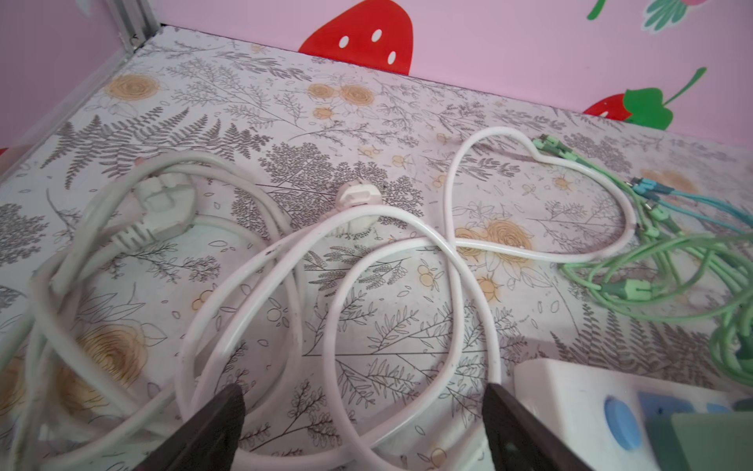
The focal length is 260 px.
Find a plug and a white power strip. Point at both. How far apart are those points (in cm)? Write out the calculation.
Plug: at (166, 193), depth ≈ 16.8 cm
White power strip: at (566, 393), depth ≈ 13.1 cm
Difference across the image ≈ 24.9 cm
Depth difference = 16.8 − 13.1 = 3.7 cm
Straight-line distance = √(difference across the image² + depth difference²) = √(24.9² + 3.7²) = 25.2 cm
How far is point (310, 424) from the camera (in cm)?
13.0
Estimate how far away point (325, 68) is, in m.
0.31
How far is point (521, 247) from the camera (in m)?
0.21
